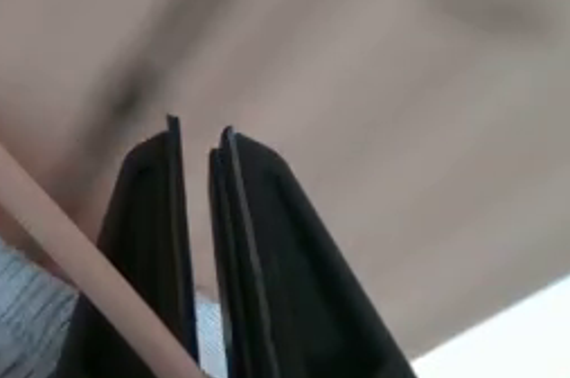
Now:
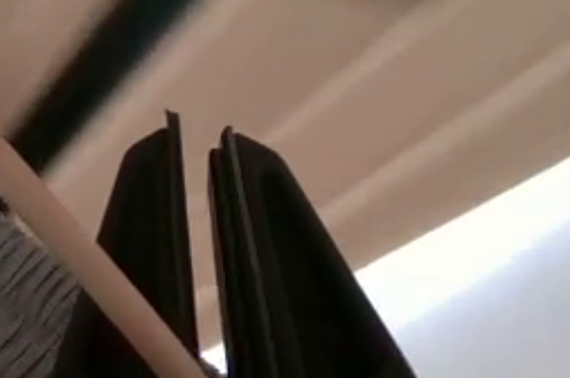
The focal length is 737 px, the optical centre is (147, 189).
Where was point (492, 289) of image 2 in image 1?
out of view
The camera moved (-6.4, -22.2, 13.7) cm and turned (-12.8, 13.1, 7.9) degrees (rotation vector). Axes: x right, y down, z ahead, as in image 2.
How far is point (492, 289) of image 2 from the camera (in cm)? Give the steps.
In image 1: out of view, so can't triangulate
Depth ≈ 97.2 cm
